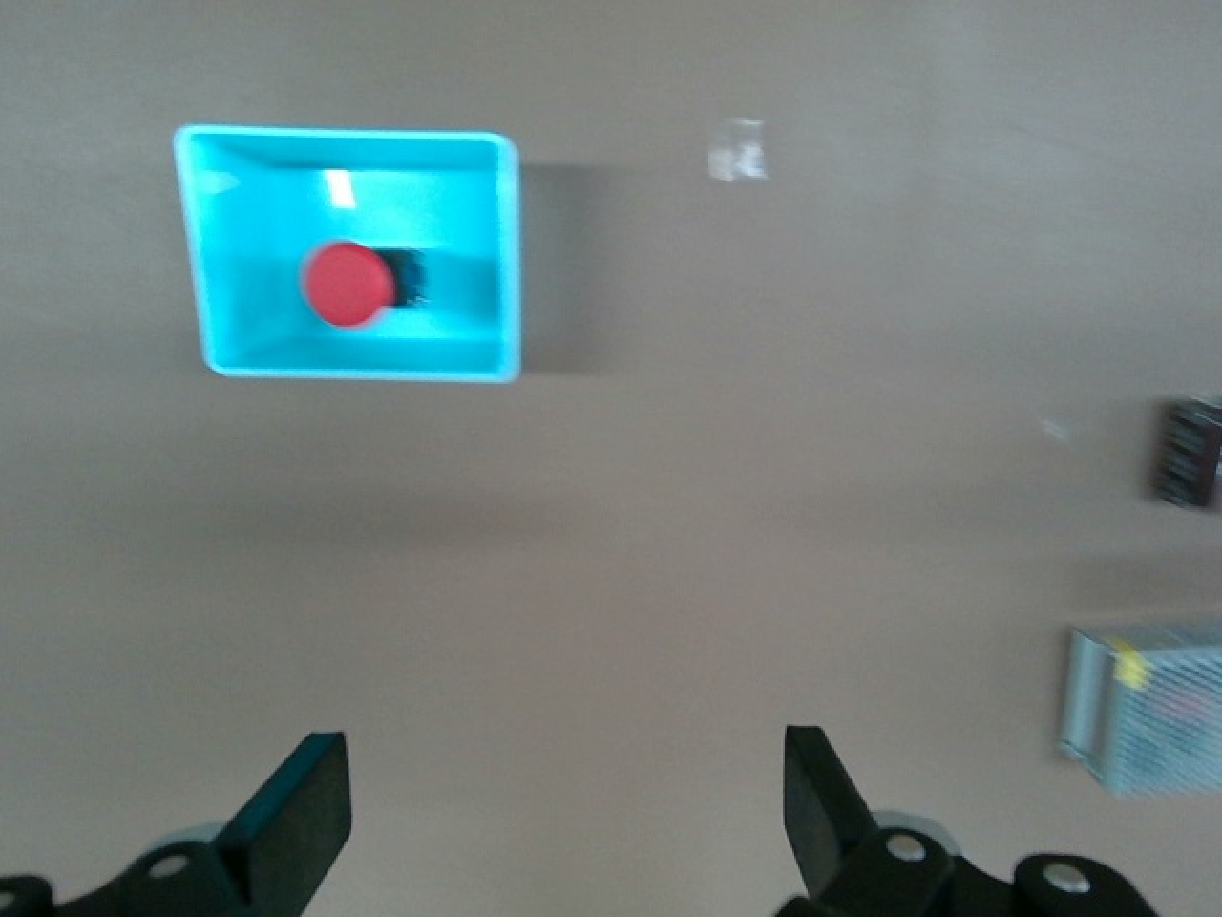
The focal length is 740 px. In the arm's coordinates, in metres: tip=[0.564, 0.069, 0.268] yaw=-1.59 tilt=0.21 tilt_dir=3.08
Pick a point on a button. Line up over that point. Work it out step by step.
Button: at (348, 285)
Going straight down, the gripper lands at: (601, 431)
Error right in the picture: about -0.109 m
Error up in the picture: about 0.091 m
Picture right, in the arm's axes = (cos(yaw), sin(yaw)) = (cos(-1.59), sin(-1.59)) = (-0.019, -1.000)
Picture up, in the arm's axes = (-sin(yaw), cos(yaw)) = (1.000, -0.019)
Move = error right * picture right + error up * picture up = -0.109 * (-0.019, -1.000) + 0.091 * (1.000, -0.019) = (0.093, 0.107) m
Target = tip + move = (0.564, 0.069) + (0.093, 0.107) = (0.657, 0.176) m
Length of the move = sqrt(0.093^2 + 0.107^2) = 0.142 m
Lined up before the move (within 0.02 m)? 0.142 >= 0.02, so no
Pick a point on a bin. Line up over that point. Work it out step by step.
Bin: at (480, 251)
Going straight down, the gripper lands at: (601, 431)
Error right in the picture: about -0.063 m
Error up in the picture: about 0.103 m
Picture right, in the arm's axes = (cos(yaw), sin(yaw)) = (cos(-1.59), sin(-1.59)) = (-0.019, -1.000)
Picture up, in the arm's axes = (-sin(yaw), cos(yaw)) = (1.000, -0.019)
Move = error right * picture right + error up * picture up = -0.063 * (-0.019, -1.000) + 0.103 * (1.000, -0.019) = (0.104, 0.061) m
Target = tip + move = (0.564, 0.069) + (0.104, 0.061) = (0.668, 0.130) m
Length of the move = sqrt(0.104^2 + 0.061^2) = 0.121 m
Lined up before the move (within 0.02 m)? 0.121 >= 0.02, so no
